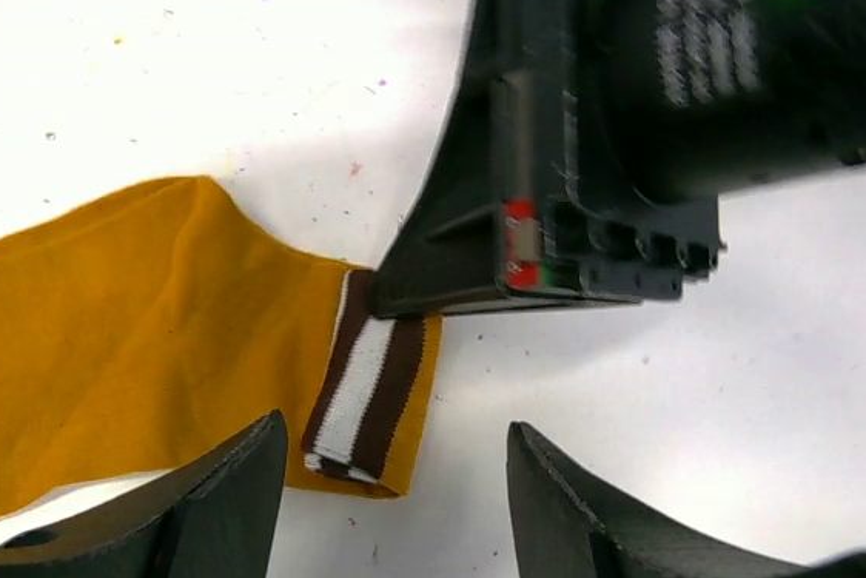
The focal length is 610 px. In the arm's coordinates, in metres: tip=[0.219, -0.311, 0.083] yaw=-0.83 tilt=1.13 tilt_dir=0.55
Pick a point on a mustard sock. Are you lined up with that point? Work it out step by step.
Mustard sock: pixel (114, 342)
Spot straight below the gripper: (343, 446)
Offset right in the picture ≈ -0.073 m
Offset up in the picture ≈ 0.031 m
Picture right, in the arm's axes = (cos(yaw), sin(yaw)) = (cos(-0.83), sin(-0.83)) = (0.675, -0.738)
Picture up, in the arm's axes = (-sin(yaw), cos(yaw)) = (0.738, 0.675)
Move = offset right × picture right + offset up × picture up = -0.073 × (0.675, -0.738) + 0.031 × (0.738, 0.675) = (-0.026, 0.075) m
Target = tip + move = (0.219, -0.311) + (-0.026, 0.075) = (0.193, -0.236) m
Distance to move = √((-0.026)² + 0.075²) = 0.079 m
Lined up (within 0.02 m)? 0.079 ≥ 0.02, so no
